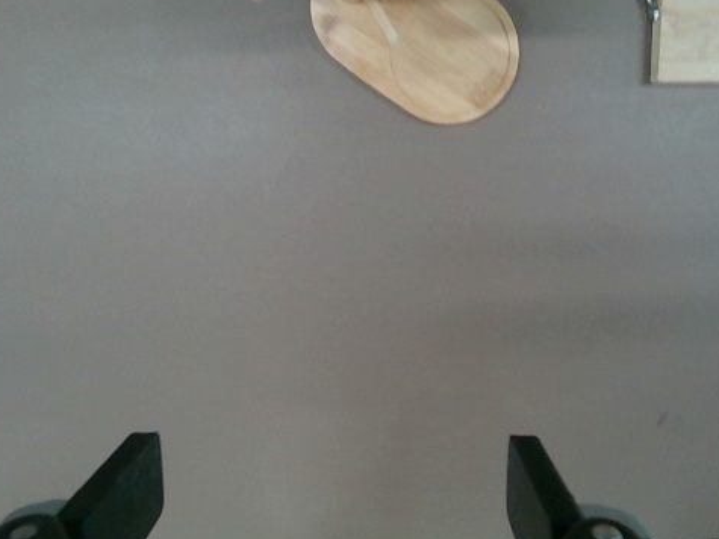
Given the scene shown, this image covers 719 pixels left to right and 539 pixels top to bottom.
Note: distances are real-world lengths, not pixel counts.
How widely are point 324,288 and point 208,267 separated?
126mm

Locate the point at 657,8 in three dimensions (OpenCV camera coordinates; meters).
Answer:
(0.297, -0.260, 0.565)

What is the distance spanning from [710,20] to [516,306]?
1.129ft

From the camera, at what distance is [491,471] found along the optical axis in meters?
0.660

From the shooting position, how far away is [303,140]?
602 millimetres

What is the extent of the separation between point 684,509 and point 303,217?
0.540 meters

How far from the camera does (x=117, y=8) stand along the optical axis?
1.918ft

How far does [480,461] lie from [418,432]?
77mm

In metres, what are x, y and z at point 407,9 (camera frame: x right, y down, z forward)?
(0.048, -0.257, 0.570)

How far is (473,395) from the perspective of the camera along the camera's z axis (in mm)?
644

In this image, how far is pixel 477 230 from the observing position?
0.613 metres

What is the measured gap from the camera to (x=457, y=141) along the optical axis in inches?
23.56

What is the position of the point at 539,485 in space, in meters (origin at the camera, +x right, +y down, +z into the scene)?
(0.038, 0.046, 0.125)

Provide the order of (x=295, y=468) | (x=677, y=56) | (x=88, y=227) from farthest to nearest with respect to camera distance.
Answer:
(x=295, y=468)
(x=88, y=227)
(x=677, y=56)

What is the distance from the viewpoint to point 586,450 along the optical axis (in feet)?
2.141

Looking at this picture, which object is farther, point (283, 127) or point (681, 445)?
point (681, 445)

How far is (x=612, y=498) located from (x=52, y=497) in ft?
2.081

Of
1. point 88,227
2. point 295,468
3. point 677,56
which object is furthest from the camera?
point 295,468

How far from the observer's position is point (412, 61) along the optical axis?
22.78 inches

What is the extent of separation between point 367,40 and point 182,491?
0.530m

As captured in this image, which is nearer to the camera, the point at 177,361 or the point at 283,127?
the point at 283,127

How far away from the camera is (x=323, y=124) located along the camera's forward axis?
1.965 feet
